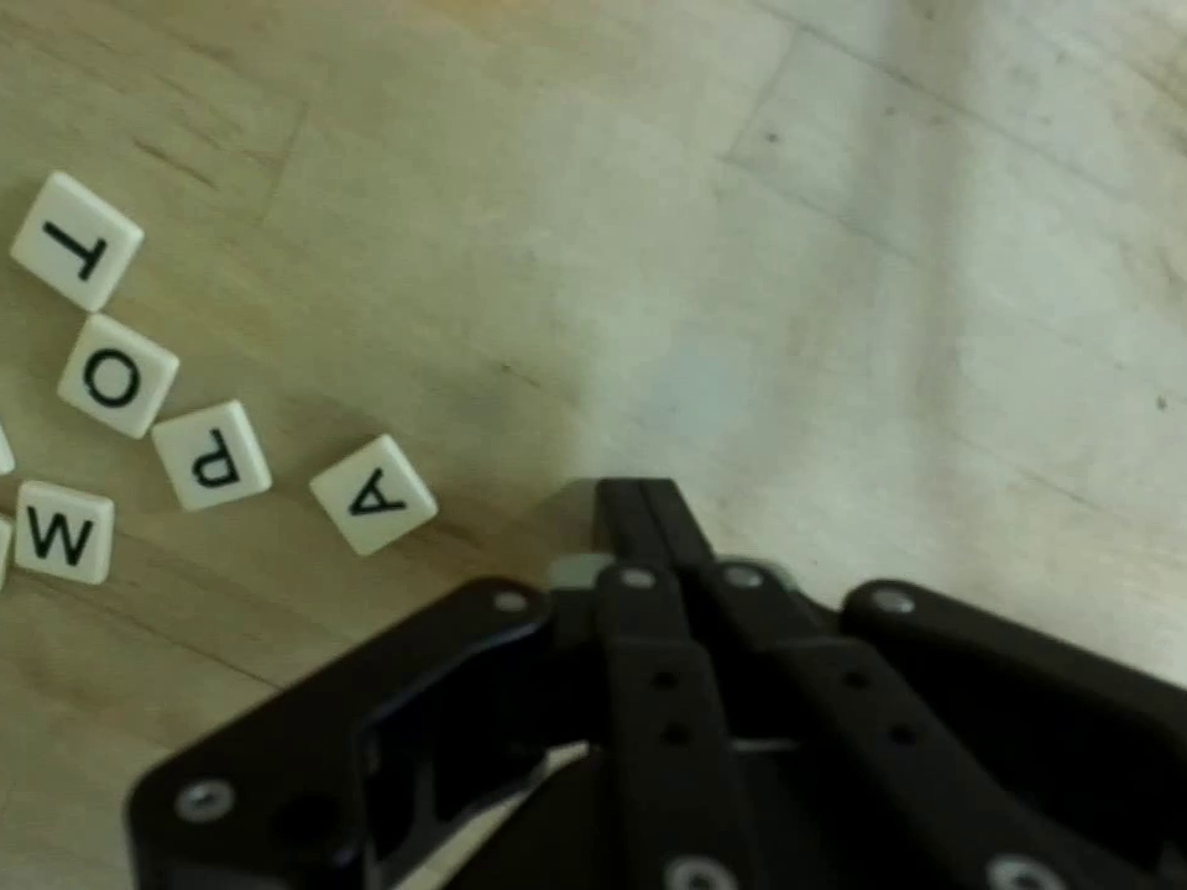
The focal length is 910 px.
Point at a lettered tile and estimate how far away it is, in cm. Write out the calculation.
Position in the image: (370, 490)
Endpoints: (334, 522), (415, 471)
Span in the image = √((415 − 334)² + (522 − 471)²) = 96 px
Actual span ≈ 1.9 cm
Distance from the camera = focal length × actual span / span in the image = 910 × 1.9 / 96 = 18.0 cm
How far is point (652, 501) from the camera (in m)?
0.15
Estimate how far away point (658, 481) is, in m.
0.16
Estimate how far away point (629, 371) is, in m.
0.17
